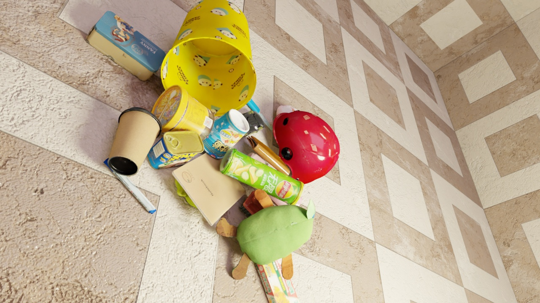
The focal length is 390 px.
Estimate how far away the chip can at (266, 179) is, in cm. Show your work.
Opposite edges: (222, 158), (300, 197)
Physical size across the line of sight ≈ 22.4 cm
Size in pixels = √((300 − 222)² + (197 − 158)²) = 87 px
Depth = focal length × physical size ÷ size in pixels = 390 × 22.4 ÷ 87 = 100.4 cm
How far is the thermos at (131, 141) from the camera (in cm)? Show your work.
Opposite edges: (147, 110), (113, 170)
Physical size across the line of sight ≈ 14.4 cm
Size in pixels = √((147 − 113)² + (170 − 110)²) = 69 px
Depth = focal length × physical size ÷ size in pixels = 390 × 14.4 ÷ 69 = 81.4 cm
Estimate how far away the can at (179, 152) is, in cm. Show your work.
Opposite edges: (147, 155), (202, 143)
Physical size across the line of sight ≈ 12.9 cm
Size in pixels = √((202 − 147)² + (155 − 143)²) = 56 px
Depth = focal length × physical size ÷ size in pixels = 390 × 12.9 ÷ 56 = 89.8 cm
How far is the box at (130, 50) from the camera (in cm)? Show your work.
Opposite edges: (95, 24), (158, 70)
Physical size across the line of sight ≈ 19.0 cm
Size in pixels = √((158 − 95)² + (70 − 24)²) = 78 px
Depth = focal length × physical size ÷ size in pixels = 390 × 19.0 ÷ 78 = 95.0 cm
